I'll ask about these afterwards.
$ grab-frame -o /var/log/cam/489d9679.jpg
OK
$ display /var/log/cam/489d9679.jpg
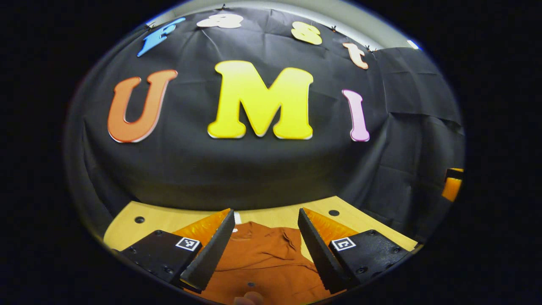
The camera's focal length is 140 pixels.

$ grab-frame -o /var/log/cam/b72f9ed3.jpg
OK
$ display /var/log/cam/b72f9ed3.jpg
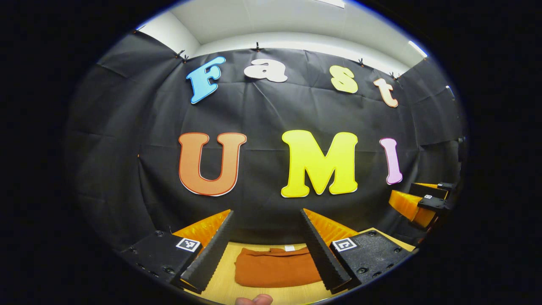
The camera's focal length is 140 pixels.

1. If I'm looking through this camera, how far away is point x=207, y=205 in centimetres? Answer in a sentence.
Looking through the camera, point x=207, y=205 is about 51.8 cm away.
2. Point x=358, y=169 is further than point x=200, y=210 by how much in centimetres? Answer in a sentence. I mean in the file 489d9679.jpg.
The front-to-back separation from point x=200, y=210 back to point x=358, y=169 is 17.5 cm.
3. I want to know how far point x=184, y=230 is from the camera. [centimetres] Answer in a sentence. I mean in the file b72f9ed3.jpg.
Looking through the camera, point x=184, y=230 is about 8.4 cm away.
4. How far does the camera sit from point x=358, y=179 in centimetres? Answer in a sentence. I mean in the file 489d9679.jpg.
In camera coordinates, point x=358, y=179 has a depth of 68.4 cm.
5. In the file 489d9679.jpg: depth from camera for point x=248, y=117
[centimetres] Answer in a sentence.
Relative to the camera, point x=248, y=117 sits at a depth of 40.8 cm.
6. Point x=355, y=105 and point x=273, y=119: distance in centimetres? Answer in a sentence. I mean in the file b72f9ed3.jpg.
The vector from point x=355, y=105 to point x=273, y=119 has a length of 47.6 cm.
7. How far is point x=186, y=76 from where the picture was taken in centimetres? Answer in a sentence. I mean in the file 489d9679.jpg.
The camera sees point x=186, y=76 at a depth of 32.2 cm.
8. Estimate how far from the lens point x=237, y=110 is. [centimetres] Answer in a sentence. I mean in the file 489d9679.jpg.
In camera coordinates, point x=237, y=110 has a depth of 39.1 cm.
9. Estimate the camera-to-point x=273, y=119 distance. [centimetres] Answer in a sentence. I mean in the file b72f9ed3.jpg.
Relative to the camera, point x=273, y=119 sits at a depth of 56.9 cm.
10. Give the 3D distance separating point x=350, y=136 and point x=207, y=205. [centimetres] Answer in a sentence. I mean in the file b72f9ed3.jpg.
The distance of point x=350, y=136 from point x=207, y=205 is about 74.8 cm.
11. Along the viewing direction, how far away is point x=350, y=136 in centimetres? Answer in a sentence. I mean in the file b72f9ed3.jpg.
Relative to the camera, point x=350, y=136 sits at a depth of 55.7 cm.
